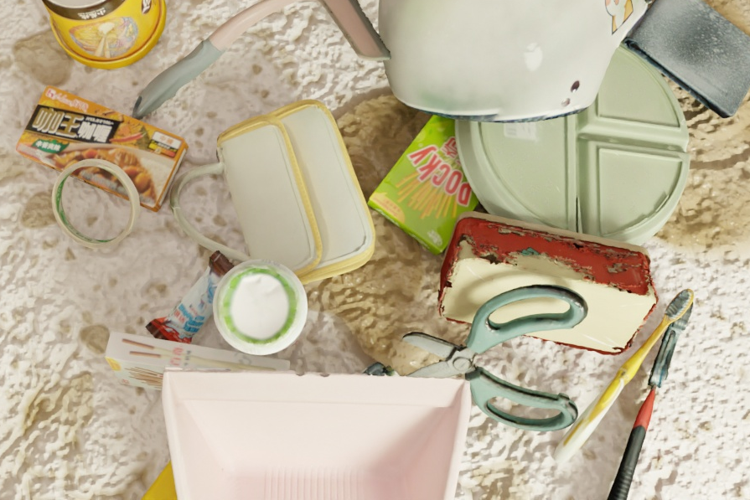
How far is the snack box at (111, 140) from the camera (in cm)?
75.7
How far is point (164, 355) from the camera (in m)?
0.67
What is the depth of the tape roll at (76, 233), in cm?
73.3
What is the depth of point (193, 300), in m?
0.70
